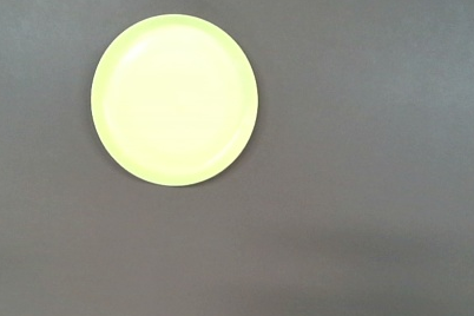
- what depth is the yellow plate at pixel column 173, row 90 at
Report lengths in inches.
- Depth: 20.2 in.
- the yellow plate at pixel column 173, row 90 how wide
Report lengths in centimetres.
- Best guess: 18.5 cm.
